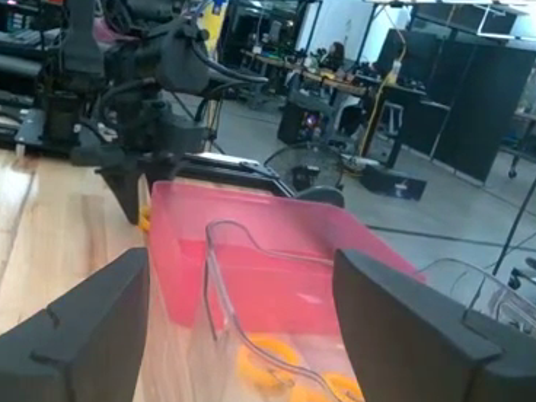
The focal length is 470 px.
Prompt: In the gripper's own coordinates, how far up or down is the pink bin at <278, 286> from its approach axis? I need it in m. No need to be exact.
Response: Down: 0.16 m

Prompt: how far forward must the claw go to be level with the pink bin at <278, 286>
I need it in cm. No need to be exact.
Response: 25 cm

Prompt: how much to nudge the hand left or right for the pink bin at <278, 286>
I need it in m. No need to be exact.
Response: Right: 0.06 m

